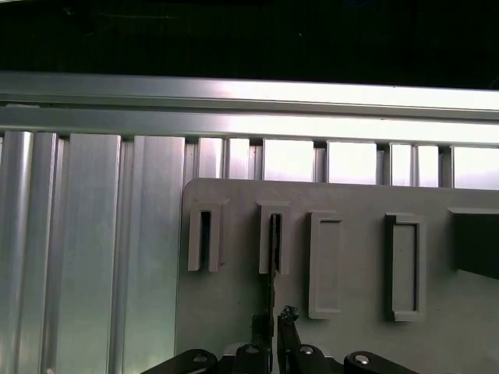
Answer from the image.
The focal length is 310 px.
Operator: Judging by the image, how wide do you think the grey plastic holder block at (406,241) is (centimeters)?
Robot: Around 2.0 cm
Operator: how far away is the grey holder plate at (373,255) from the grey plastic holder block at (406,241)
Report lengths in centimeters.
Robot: Around 2.0 cm
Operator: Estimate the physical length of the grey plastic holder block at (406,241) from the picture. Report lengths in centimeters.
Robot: Around 5.9 cm
